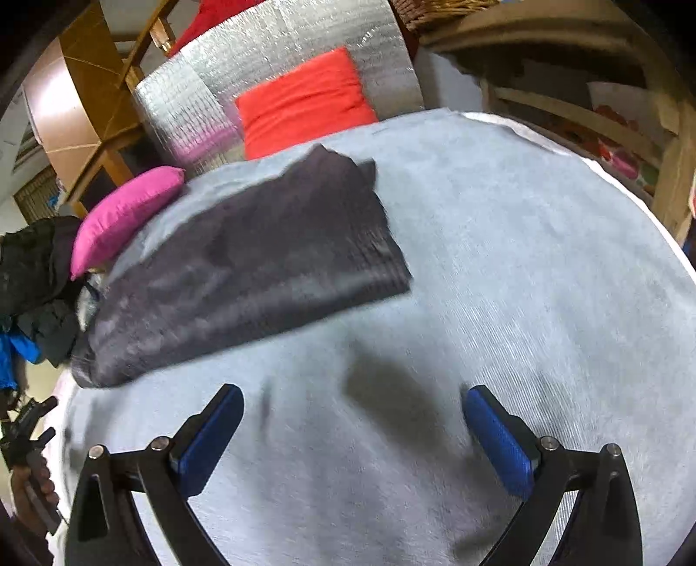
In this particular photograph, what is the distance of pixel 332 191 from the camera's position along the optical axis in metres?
0.207

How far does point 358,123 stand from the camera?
23.96 inches

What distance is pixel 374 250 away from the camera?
172mm

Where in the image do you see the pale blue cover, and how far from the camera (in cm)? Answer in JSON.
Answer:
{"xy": [522, 283], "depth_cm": 15.6}

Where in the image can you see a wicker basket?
[439,10]

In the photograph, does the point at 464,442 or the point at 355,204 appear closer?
the point at 464,442

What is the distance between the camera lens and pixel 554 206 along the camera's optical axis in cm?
19.1

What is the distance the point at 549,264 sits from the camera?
0.510 ft

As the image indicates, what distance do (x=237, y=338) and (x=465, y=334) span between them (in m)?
0.162

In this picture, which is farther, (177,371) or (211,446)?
(177,371)

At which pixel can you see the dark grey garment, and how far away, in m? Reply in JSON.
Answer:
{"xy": [244, 269], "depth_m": 0.196}

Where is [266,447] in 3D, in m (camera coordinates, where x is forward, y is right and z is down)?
(0.138, -0.050, 0.085)

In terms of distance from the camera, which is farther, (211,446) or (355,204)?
(355,204)

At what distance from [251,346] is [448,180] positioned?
0.270 meters

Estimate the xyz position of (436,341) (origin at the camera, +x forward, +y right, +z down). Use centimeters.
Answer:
(15.2, 5.0, 2.2)

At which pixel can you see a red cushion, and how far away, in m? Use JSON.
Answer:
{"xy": [305, 102], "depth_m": 0.607}

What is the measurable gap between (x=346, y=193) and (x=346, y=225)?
0.037m

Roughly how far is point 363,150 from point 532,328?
42.7 centimetres

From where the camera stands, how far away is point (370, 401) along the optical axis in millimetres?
140

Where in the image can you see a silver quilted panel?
(209, 87)

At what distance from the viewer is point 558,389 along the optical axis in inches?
4.13

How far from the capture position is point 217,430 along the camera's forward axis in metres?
0.083
